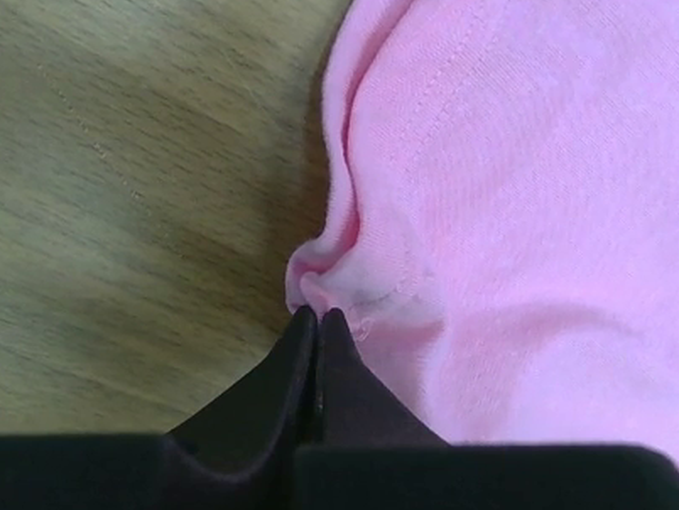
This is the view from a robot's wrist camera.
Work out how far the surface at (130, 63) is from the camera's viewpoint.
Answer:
14 cm
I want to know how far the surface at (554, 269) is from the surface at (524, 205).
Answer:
2 cm
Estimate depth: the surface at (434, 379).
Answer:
17 cm
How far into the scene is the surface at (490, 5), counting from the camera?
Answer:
15 cm
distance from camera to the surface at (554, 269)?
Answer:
17 cm
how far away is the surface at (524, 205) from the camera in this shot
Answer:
17 cm
